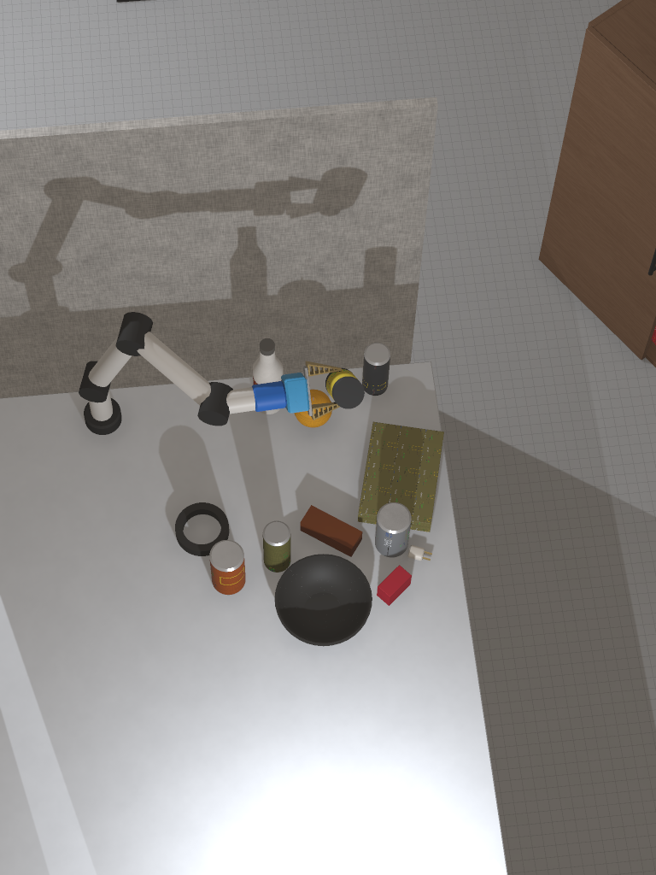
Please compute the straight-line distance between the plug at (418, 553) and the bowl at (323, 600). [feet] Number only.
0.7

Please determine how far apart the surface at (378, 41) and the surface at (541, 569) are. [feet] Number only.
5.2

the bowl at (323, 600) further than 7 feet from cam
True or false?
true

